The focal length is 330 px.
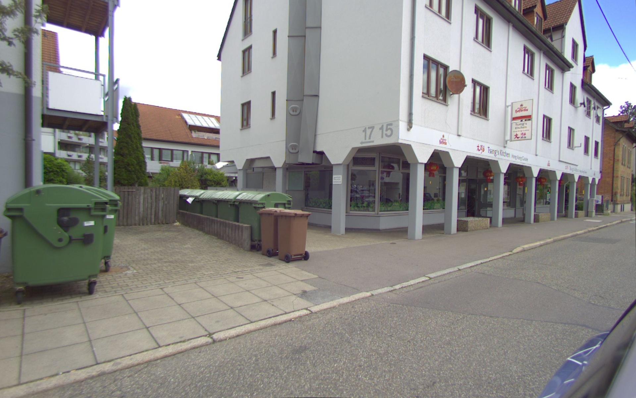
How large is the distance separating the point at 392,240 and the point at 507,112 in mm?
9217

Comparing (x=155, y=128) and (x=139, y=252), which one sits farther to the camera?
(x=155, y=128)

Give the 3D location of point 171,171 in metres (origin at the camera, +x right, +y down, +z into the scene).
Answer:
(-12.65, -2.01, 29.19)

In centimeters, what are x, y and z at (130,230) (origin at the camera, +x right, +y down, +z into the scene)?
(-569, 103, 1017)

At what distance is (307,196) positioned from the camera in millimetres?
17684

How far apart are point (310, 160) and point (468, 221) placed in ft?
22.0

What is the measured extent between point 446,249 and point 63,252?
8.36m

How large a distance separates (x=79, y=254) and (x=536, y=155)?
783 inches

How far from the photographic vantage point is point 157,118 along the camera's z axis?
116 feet

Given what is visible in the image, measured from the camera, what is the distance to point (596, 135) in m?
25.6

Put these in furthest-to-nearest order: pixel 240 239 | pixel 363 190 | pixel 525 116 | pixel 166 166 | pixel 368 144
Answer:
1. pixel 166 166
2. pixel 363 190
3. pixel 525 116
4. pixel 368 144
5. pixel 240 239

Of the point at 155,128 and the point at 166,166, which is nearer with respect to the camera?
the point at 166,166

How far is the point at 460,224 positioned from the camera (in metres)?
13.3

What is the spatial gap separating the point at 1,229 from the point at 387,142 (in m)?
9.11

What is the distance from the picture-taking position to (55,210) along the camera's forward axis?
4045mm

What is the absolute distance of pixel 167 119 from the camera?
118ft

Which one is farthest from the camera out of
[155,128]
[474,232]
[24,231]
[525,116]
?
[155,128]

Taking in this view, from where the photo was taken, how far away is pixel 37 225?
13.0 ft

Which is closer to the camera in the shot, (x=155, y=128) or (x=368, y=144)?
(x=368, y=144)

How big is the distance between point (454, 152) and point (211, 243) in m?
8.91

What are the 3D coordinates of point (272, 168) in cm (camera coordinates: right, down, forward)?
(-229, -141, 1809)

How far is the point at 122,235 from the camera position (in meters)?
9.17

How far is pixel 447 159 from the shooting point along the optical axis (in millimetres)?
12156
